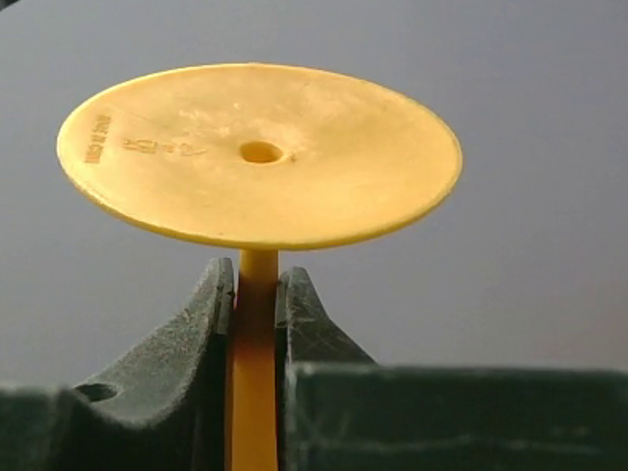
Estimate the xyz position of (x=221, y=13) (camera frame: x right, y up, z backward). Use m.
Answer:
(-0.096, 0.229, -0.632)

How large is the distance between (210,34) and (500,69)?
0.316 meters

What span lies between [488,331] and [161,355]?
25.53 inches

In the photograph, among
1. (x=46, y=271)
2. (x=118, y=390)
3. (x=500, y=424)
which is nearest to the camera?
(x=500, y=424)

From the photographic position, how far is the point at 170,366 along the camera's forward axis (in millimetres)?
84

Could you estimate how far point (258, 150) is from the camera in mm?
119

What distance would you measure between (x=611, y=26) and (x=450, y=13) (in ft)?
0.624

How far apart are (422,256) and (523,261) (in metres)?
0.117

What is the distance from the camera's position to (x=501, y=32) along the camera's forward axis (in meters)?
0.682

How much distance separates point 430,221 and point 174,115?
0.576 m

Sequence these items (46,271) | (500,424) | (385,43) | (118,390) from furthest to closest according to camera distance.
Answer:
(385,43)
(46,271)
(118,390)
(500,424)

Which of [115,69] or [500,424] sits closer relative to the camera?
[500,424]

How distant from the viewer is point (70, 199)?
0.617 m

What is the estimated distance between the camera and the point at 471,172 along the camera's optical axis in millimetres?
684

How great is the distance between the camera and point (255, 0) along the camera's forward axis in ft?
2.089

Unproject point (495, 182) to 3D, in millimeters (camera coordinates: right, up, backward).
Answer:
(198, 59, -689)

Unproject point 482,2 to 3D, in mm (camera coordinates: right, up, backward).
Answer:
(184, 255, -676)

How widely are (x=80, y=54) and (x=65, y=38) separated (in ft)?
0.070

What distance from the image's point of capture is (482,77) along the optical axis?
681mm

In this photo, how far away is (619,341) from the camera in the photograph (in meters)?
0.726

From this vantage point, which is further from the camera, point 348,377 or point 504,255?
point 504,255

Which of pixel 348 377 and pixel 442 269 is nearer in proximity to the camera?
pixel 348 377

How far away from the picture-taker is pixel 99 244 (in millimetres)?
621
